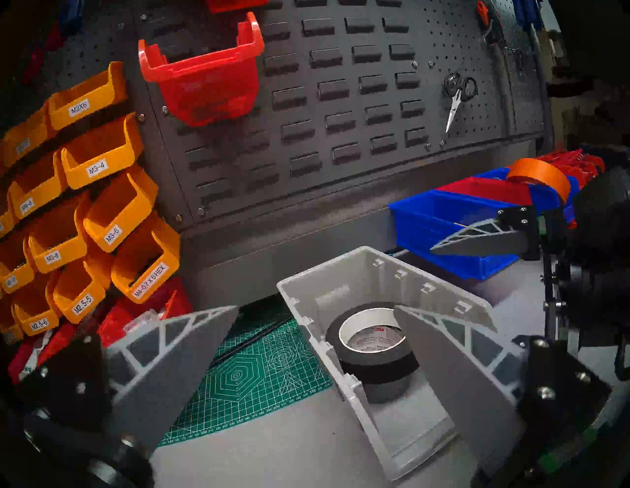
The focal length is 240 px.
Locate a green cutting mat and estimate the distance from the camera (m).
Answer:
(258, 374), 0.340 m

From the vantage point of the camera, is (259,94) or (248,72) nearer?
(248,72)

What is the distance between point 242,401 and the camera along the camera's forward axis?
0.303 m

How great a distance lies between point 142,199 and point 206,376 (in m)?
0.283

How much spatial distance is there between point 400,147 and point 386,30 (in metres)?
0.206

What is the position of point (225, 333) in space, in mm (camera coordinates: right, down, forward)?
(-38, 38, 99)

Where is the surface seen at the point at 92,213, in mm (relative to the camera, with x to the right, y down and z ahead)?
(-291, -41, 267)

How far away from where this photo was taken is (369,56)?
0.355 metres

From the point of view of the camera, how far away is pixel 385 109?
38.7 cm

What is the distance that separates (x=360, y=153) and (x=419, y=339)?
0.367 metres

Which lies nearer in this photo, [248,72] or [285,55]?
[248,72]

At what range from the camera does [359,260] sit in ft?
1.176

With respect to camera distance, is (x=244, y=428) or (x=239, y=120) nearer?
(x=244, y=428)

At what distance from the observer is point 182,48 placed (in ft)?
0.907

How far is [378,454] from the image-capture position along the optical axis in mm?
141

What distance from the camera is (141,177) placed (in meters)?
0.274

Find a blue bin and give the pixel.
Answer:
[451,229]

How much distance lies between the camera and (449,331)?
0.081 metres

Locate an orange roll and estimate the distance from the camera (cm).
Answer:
[538, 177], 32.1 cm

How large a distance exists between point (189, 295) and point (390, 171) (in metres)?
0.402
